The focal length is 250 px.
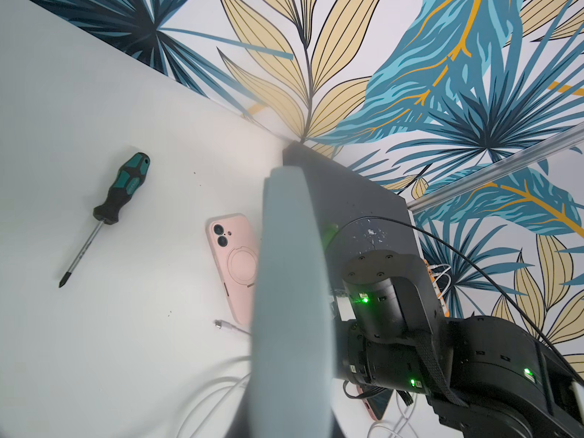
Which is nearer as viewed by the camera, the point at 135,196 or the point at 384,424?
the point at 135,196

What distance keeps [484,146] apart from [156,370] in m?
0.852

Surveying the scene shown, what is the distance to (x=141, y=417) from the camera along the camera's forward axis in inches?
9.74

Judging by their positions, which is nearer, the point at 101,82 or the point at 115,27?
the point at 101,82

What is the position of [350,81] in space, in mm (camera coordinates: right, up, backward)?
(114, 252, -482)

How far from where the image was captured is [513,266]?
677 millimetres

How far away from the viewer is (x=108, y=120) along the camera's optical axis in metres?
0.330

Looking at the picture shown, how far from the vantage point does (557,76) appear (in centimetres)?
51.0

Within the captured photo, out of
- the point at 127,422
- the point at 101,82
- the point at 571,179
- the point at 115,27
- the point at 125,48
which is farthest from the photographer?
the point at 571,179

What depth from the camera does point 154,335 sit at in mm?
280

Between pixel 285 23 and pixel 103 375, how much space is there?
495 mm

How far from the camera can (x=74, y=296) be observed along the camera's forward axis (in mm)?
247

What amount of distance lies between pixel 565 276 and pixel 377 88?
0.608 m

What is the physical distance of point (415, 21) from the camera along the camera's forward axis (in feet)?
1.320

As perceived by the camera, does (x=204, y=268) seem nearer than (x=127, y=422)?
No

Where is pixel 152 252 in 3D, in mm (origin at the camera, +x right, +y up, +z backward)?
(-180, -40, -308)

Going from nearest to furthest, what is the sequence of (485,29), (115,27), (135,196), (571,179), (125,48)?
(135,196) < (115,27) < (125,48) < (485,29) < (571,179)

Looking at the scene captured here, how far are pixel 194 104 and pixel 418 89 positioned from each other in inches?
17.60

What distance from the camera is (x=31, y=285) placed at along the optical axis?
0.752 ft

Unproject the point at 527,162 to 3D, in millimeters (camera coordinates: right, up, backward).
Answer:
(644, 146, -697)

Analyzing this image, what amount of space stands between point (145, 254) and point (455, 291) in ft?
2.773

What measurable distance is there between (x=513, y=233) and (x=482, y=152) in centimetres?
22.3

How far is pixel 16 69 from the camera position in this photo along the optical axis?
0.924ft
